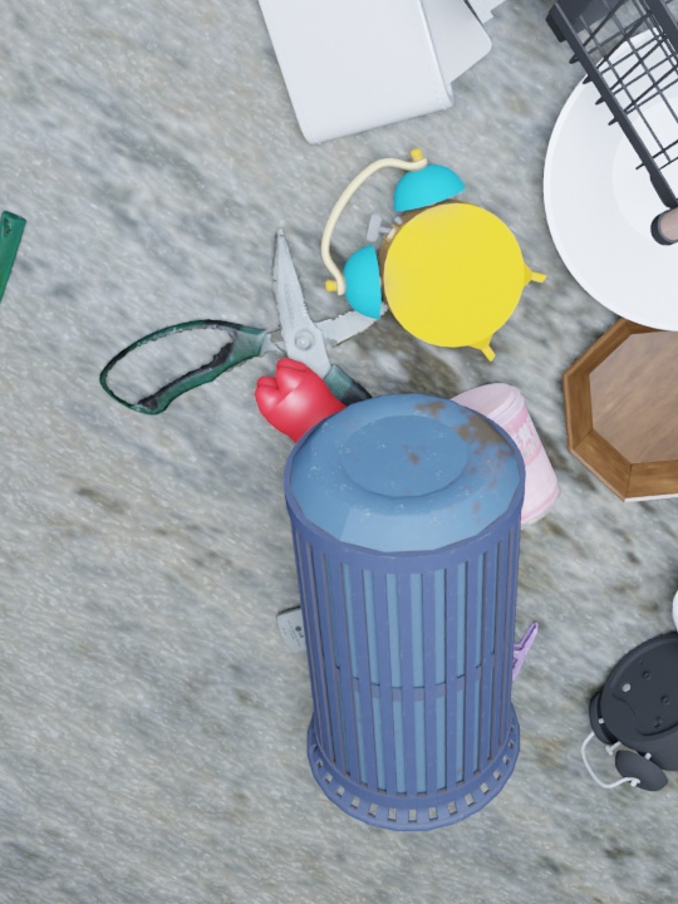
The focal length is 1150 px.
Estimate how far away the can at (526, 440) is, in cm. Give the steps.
Edges: (475, 387), (546, 514)
True size ≈ 9.1 cm
Apparent size = √((546 - 475)² + (514 - 387)²) = 145 px
Depth = focal length × true size / apparent size = 1150 × 9.1 / 145 = 72.2 cm
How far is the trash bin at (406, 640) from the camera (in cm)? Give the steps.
Edges: (403, 395), (403, 830)
True size ≈ 25.6 cm
Apparent size = 830 - 395 = 435 px
Depth = focal length × true size / apparent size = 1150 × 25.6 / 435 = 67.7 cm
